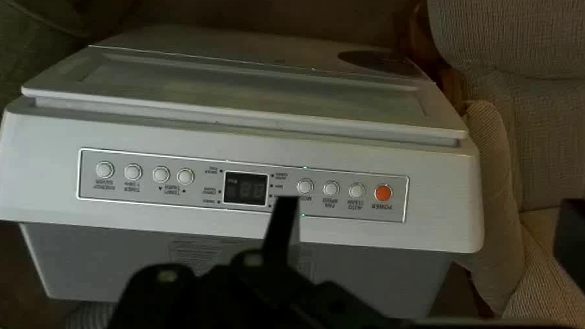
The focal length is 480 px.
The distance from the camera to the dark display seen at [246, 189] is 46.7 centimeters.
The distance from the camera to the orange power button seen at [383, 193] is 46.8 centimeters.
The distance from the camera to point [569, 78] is 81.2 centimeters.
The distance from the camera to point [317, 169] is 46.7 centimeters.
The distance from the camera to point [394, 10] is 116.7 centimeters.
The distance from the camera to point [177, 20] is 120.0 centimeters.
